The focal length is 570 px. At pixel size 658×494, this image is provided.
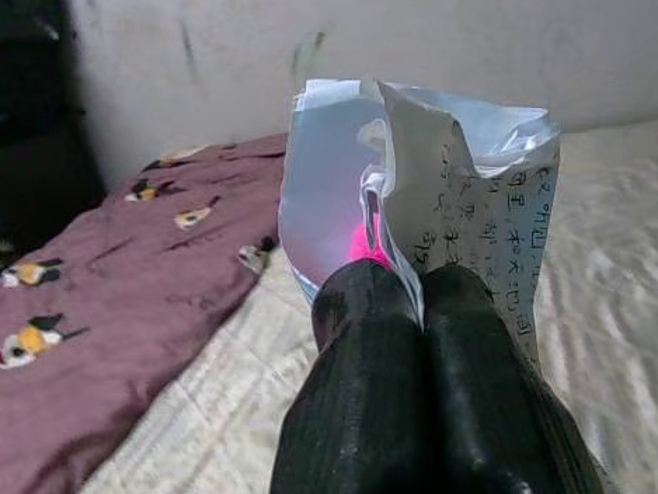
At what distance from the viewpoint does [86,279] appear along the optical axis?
1017 mm

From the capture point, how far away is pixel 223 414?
604 mm

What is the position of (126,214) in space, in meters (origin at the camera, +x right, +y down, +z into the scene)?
(-0.446, -0.071, 1.294)

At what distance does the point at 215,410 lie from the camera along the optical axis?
0.61 meters

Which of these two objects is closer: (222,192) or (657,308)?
(657,308)

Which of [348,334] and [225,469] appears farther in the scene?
[225,469]

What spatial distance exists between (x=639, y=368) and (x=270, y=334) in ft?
1.39

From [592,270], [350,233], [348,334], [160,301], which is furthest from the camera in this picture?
[160,301]

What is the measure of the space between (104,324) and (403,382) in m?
0.83

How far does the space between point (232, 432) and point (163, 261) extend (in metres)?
0.49

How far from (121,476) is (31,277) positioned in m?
0.66

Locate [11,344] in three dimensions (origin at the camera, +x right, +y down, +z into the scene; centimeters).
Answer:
(-45.2, 14.0, 83.8)

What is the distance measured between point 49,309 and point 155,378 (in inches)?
14.03

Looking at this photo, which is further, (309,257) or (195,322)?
(195,322)

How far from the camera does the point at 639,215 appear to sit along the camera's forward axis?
0.79 meters

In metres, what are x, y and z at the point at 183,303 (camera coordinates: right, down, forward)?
(-0.206, 0.082, 0.821)

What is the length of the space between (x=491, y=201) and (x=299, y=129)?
44 millimetres

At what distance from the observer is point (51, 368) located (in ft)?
2.45

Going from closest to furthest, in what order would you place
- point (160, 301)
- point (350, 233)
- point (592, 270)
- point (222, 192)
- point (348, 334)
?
1. point (348, 334)
2. point (350, 233)
3. point (592, 270)
4. point (160, 301)
5. point (222, 192)

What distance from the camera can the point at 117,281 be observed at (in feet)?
3.19

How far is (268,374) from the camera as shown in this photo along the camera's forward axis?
65.2 cm

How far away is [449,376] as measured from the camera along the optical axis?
6.5cm

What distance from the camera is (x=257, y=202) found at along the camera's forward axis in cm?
114.3
